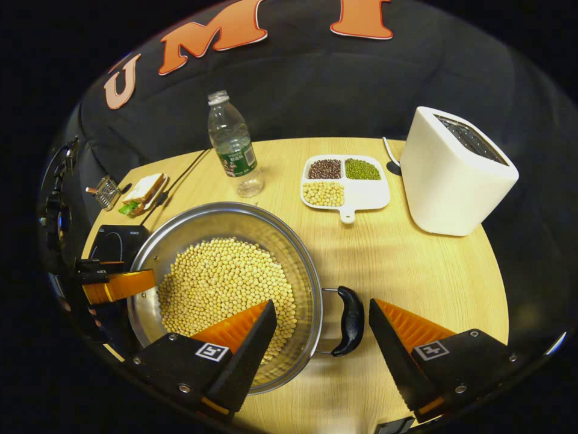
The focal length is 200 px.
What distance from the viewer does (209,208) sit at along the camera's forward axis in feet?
0.822

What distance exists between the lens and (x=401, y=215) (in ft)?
0.925

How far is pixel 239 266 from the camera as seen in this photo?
25.2 cm

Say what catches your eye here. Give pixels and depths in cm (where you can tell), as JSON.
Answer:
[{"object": "white toaster", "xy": [453, 175], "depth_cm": 15.9}, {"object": "water bottle", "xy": [233, 147]}, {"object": "cooktop", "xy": [115, 238]}, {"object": "pot", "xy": [236, 223], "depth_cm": 25.6}]

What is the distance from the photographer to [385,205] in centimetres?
28.2

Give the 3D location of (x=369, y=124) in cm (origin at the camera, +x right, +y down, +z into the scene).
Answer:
(23.0, -32.0, 48.3)

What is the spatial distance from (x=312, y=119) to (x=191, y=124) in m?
0.423

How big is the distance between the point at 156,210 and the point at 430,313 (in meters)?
0.593

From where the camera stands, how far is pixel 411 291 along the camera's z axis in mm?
200

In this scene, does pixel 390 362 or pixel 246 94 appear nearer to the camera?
pixel 390 362

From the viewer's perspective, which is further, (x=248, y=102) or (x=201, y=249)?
(x=248, y=102)

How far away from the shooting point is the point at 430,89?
1.058ft

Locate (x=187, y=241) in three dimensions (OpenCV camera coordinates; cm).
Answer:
(-15.9, 4.1, 27.0)

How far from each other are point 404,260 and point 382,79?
524mm

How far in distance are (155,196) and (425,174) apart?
1.894 feet

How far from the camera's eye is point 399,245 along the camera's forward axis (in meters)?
0.248

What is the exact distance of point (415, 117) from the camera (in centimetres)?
24.8

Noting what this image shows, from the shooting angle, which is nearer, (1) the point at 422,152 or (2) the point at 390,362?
(2) the point at 390,362
